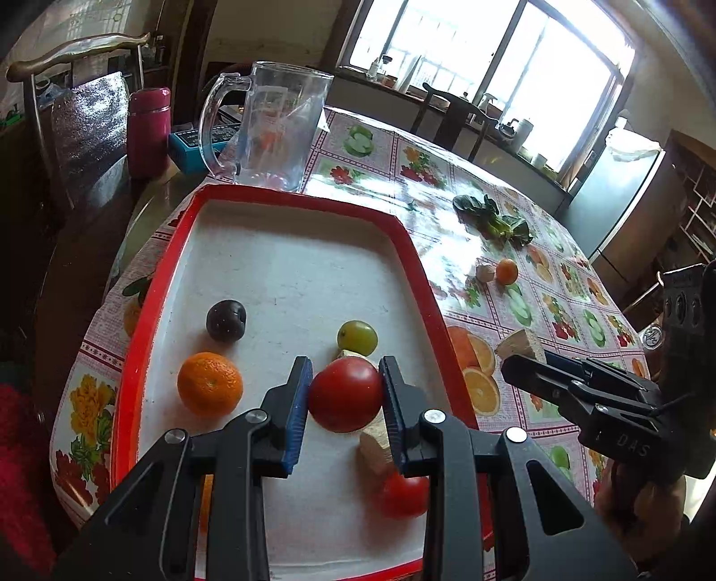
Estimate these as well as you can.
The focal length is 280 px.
<question>How far is the red tomato at (x=345, y=393) to the red-rimmed tray at (x=412, y=250)?</question>
<answer>Around 19.0 cm.</answer>
<question>Tell me which of the red-rimmed tray at (x=412, y=250) and the red tomato at (x=345, y=393) sits nearer to the lens.</question>
<answer>The closer one is the red tomato.</answer>
<question>Say how far the point at (x=242, y=278) is from the point at (x=474, y=139).</question>
<answer>The distance is about 163.2 cm.</answer>
<question>I'd like the distance from the camera to the point at (x=128, y=350).</question>
<answer>Somewhere near 11.3 cm.</answer>
<question>checking depth order, the point at (x=474, y=139) or the point at (x=266, y=435) nearer the camera?</question>
<answer>That would be the point at (x=266, y=435).</answer>
<question>In this picture, how far from the camera is the point at (x=242, y=278)?</question>
<answer>20.8 cm from the camera.</answer>
<question>Work out how far the point at (x=318, y=254) is from the camera's viewpoint.</question>
<answer>Somewhere near 25.2 cm.</answer>
